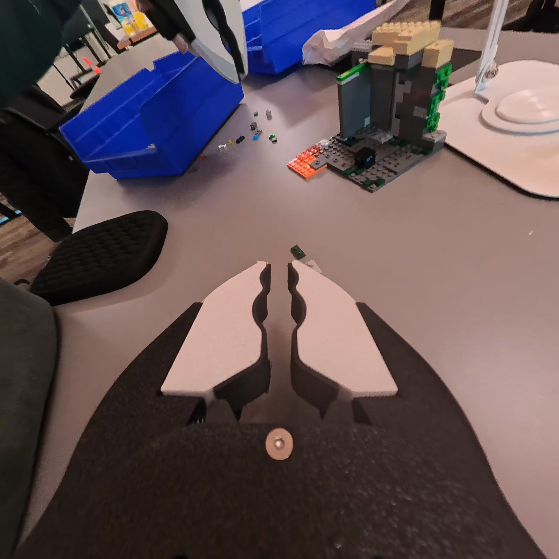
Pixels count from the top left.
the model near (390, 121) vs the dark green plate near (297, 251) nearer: the dark green plate
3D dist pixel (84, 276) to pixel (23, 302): 60 millimeters
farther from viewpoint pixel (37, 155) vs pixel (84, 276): pixel (37, 155)
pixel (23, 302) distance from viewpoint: 252 millimeters
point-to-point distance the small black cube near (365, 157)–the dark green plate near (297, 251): 135 millimeters
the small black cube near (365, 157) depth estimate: 256 millimeters
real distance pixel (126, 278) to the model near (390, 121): 359 millimeters
